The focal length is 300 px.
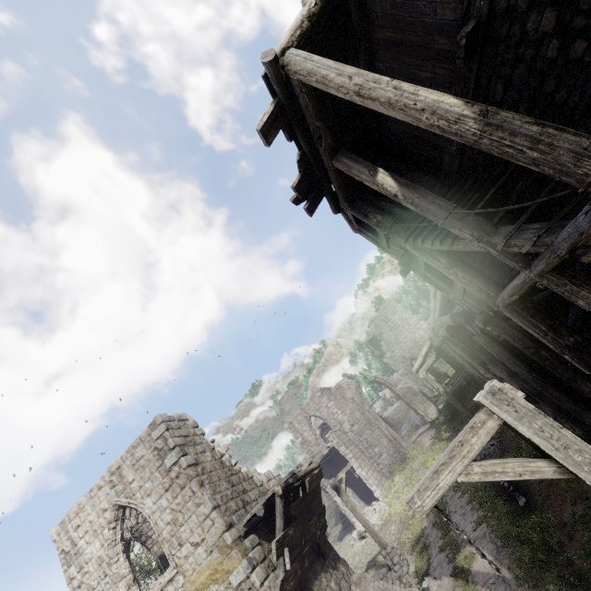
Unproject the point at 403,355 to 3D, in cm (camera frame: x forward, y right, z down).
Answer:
(3177, 1156, 650)

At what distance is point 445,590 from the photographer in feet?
32.9

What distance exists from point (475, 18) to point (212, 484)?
14.0 metres

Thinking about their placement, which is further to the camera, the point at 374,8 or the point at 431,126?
the point at 374,8

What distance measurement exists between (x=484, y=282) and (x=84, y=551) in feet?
52.2

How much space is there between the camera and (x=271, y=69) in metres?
5.38

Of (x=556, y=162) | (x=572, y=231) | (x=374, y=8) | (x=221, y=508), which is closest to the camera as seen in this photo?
(x=556, y=162)

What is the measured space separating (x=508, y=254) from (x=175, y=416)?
41.8ft

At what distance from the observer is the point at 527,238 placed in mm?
4430

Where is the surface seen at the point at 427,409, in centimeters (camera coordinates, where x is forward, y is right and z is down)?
(2955, 1316, 1140)

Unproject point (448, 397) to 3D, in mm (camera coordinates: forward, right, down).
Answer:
(19141, 9899, 6609)

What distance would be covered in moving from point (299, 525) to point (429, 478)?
10.1 m

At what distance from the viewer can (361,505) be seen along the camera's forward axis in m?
27.3

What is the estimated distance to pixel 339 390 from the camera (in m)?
33.2

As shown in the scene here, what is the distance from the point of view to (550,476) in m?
2.67

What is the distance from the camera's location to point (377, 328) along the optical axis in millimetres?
33625

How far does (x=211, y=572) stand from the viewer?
360 inches

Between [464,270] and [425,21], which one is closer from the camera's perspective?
[425,21]

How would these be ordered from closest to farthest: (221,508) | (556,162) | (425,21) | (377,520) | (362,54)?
(556,162) < (425,21) < (362,54) < (221,508) < (377,520)

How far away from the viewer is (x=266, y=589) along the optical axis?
8727 millimetres

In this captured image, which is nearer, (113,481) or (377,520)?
(113,481)

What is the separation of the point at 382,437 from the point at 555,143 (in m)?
32.2

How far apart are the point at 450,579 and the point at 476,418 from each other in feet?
38.8
